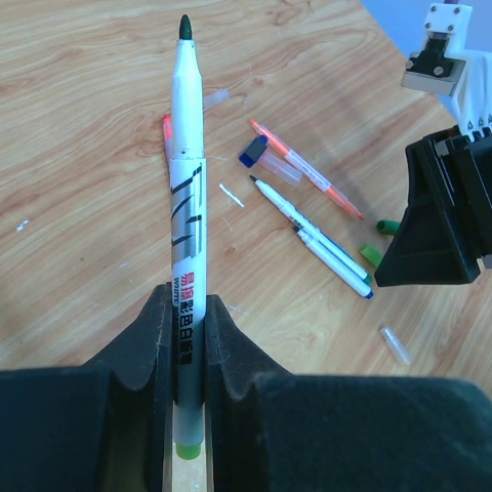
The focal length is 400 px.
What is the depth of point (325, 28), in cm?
46.2
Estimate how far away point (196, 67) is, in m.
0.101
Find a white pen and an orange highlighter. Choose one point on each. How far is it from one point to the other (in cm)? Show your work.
White pen: at (188, 169), depth ≈ 10.5 cm
Orange highlighter: at (290, 154), depth ≈ 35.0 cm
Offset in the image plane ≈ 10.7 cm
Depth offset = 35.0 − 10.5 = 24.5 cm
Distance = √(offset in the image plane² + depth offset²) = √(10.7² + 24.5²) = 26.7 cm
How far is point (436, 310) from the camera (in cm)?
37.0
